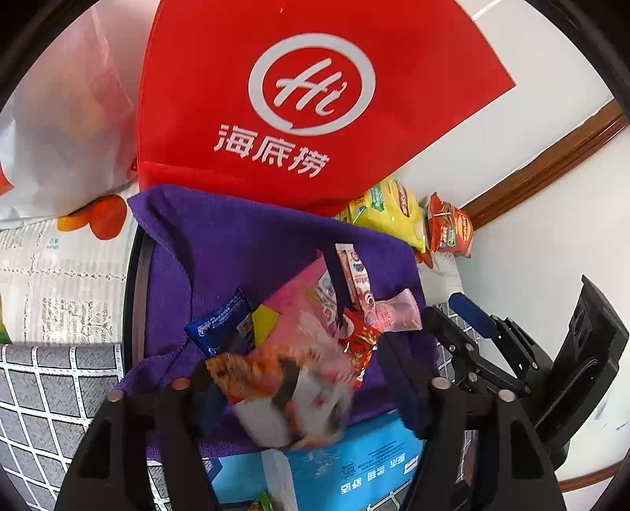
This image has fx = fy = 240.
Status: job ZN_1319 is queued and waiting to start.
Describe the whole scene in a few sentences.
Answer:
A black gripper reaches over a container lined with purple cloth that holds several colorful snack packets. A large red bag with white Chinese lettering and a round "Hi" logo stands behind it, with a yellow packet and a red packet to its right. A translucent plastic bag, a gray and white grid-patterned surface and a blue printed package are also around the container.
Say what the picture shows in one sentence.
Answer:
The picture shows a black gripper over assorted snack packets on purple cloth, with a big red bag behind them.
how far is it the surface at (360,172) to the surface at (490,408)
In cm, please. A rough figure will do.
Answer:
21
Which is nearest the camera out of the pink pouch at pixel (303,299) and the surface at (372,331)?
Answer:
pink pouch at pixel (303,299)
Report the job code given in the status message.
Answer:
The job code is ZN_1319.
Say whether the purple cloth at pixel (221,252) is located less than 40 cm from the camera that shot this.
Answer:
yes
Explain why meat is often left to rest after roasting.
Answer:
Resting lets the juices settle back into the meat so that fewer run out when it is cut.
